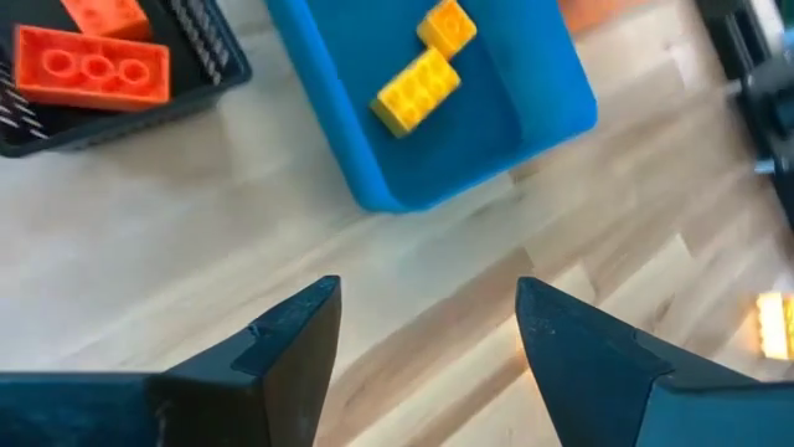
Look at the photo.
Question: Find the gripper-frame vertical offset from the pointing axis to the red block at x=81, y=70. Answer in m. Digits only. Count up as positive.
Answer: 0.061

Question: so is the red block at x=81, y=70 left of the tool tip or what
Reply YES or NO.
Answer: YES

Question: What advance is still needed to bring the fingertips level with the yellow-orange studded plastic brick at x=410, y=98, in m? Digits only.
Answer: 0.198

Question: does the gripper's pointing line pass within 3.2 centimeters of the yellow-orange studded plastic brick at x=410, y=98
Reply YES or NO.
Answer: NO

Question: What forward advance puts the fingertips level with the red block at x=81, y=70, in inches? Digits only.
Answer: 4.7

